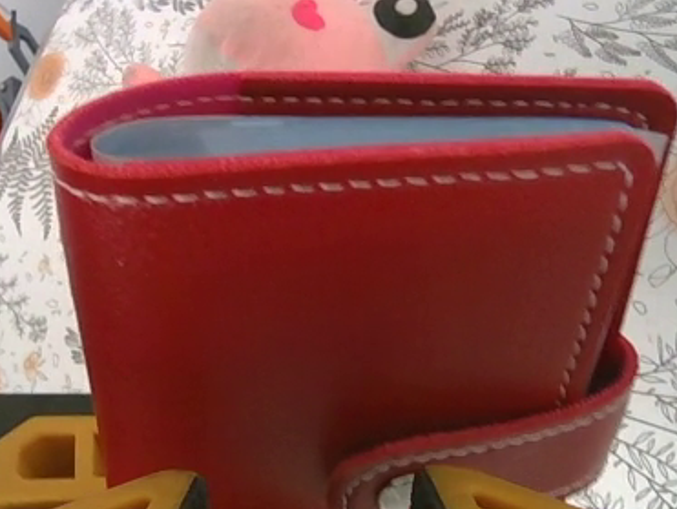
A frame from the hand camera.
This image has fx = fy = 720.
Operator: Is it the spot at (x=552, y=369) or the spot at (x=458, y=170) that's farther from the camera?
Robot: Farther: the spot at (x=552, y=369)
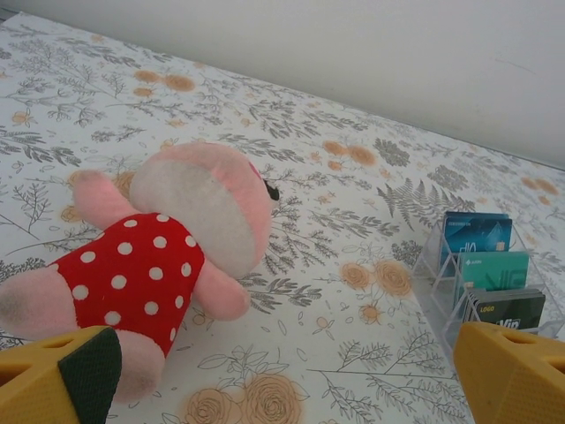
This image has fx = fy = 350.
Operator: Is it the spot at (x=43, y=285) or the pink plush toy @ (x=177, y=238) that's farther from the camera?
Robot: Farther: the pink plush toy @ (x=177, y=238)
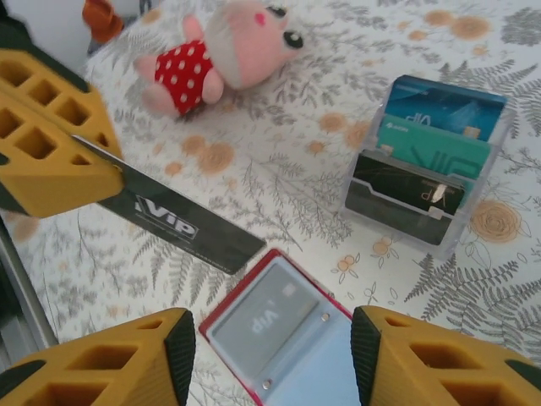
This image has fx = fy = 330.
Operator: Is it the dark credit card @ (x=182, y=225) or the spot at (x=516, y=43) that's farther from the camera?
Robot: Farther: the spot at (x=516, y=43)
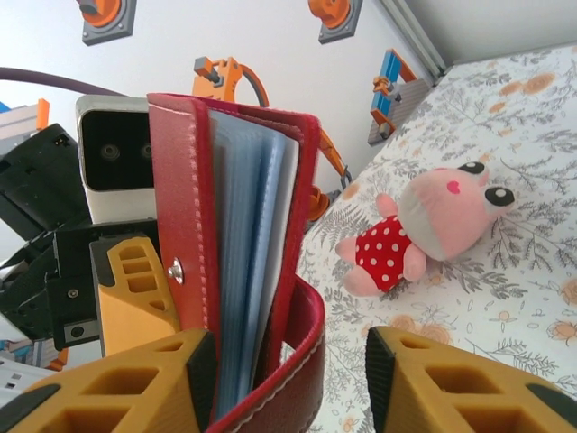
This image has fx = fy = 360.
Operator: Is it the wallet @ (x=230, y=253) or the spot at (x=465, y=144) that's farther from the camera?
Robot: Farther: the spot at (x=465, y=144)
